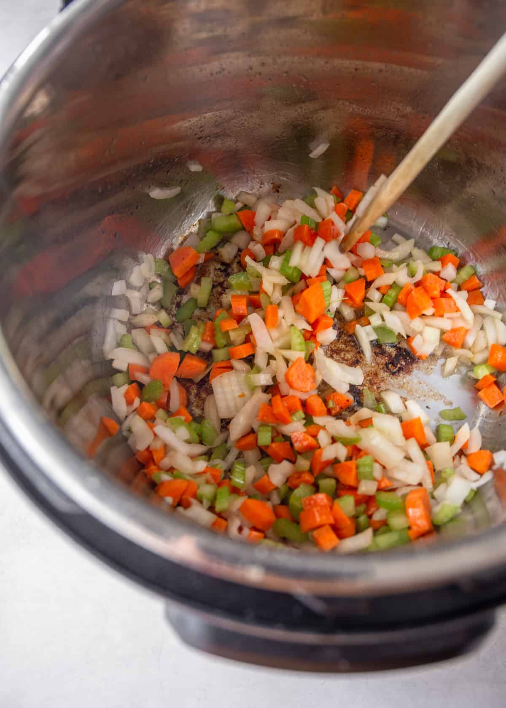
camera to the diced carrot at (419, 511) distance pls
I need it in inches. Around 13.2 in
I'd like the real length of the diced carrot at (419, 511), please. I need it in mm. Around 20 mm
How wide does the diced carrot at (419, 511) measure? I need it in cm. Around 1.0 cm
